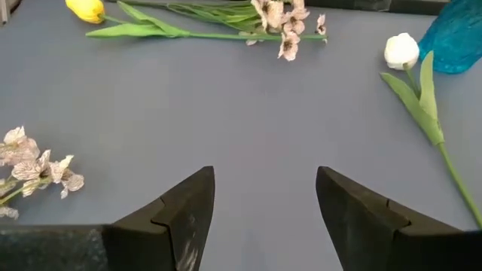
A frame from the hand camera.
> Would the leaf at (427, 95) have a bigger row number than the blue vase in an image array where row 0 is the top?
yes
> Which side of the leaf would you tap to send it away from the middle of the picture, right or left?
left
